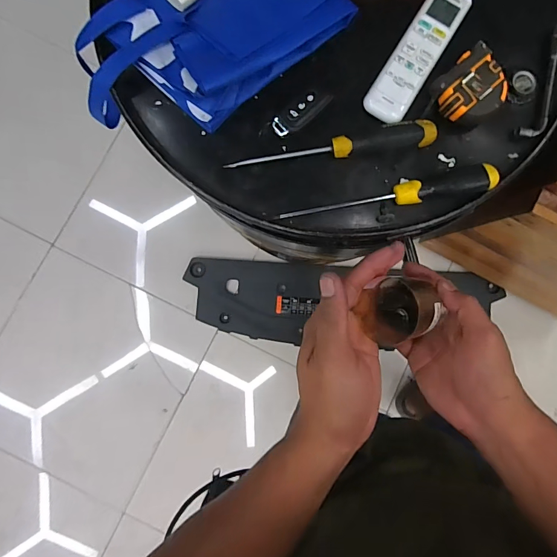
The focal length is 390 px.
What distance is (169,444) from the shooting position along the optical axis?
1350 mm

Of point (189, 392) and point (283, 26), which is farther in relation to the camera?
point (189, 392)

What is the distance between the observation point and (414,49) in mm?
398

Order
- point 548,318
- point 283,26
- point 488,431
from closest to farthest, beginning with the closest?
point 488,431 → point 283,26 → point 548,318

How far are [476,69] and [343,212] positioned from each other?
217mm

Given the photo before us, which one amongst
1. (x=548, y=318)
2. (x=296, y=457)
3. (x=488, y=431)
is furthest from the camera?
(x=548, y=318)

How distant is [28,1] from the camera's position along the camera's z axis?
1628 mm

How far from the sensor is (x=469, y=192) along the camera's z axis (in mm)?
404

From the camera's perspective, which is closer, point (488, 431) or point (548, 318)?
point (488, 431)

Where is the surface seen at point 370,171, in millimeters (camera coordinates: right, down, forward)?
(106, -125, 425)

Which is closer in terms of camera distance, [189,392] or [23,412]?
[189,392]

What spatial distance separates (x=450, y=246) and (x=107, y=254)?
3.505ft

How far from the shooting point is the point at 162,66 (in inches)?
16.56

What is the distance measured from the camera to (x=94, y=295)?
135.4cm

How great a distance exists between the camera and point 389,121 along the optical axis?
1.343 ft

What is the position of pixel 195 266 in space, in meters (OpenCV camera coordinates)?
(-0.261, -0.054, 1.304)

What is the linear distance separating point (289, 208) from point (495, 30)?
34.2cm

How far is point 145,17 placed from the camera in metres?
0.423

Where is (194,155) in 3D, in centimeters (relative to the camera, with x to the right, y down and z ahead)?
(-9.4, -14.4, 44.0)

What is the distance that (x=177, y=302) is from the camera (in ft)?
4.344

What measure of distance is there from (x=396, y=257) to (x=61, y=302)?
1352 millimetres

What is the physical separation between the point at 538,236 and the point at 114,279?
1199 millimetres

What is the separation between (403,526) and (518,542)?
90 millimetres
